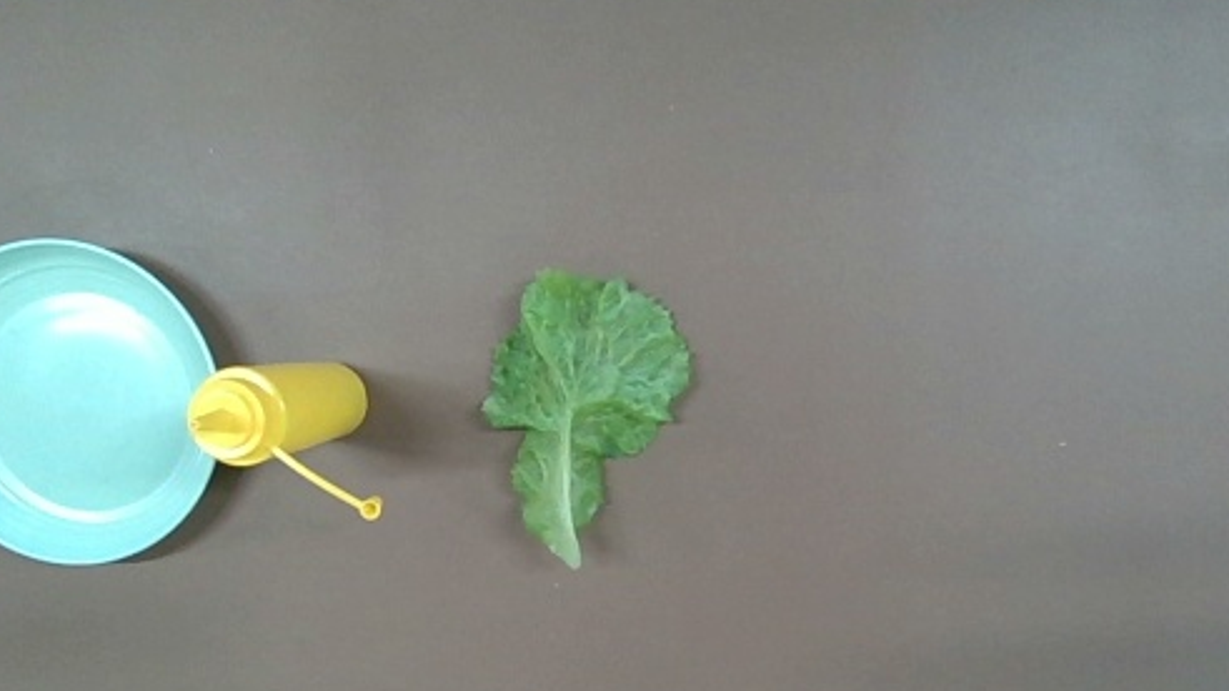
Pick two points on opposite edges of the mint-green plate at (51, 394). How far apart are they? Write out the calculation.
Physical span ≈ 19.9 cm
Edges: (55, 561), (63, 241)
Apparent span = √((63 − 55)² + (561 − 241)²) = 320 px
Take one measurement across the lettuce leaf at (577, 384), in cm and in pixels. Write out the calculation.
Physical span ≈ 13.9 cm
Edges: (513, 486), (638, 290)
Apparent span = √((638 − 513)² + (486 − 290)²) = 232 px
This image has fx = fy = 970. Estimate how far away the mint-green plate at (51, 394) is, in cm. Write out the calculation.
Depth = focal length × physical span / apparent span = 970 × 19.9 / 320 = 60.3 cm
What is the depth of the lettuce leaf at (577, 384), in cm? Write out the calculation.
Depth = focal length × physical span / apparent span = 970 × 13.9 / 232 = 58.1 cm
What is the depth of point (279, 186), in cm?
58.4
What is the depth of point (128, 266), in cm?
57.6
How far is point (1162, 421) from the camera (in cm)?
57.2
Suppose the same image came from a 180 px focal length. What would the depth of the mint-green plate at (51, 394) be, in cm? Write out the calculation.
Depth = focal length × physical span / apparent span = 180 × 19.9 / 320 = 11.2 cm
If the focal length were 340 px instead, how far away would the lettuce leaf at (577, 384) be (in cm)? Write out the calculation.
Depth = focal length × physical span / apparent span = 340 × 13.9 / 232 = 20.4 cm
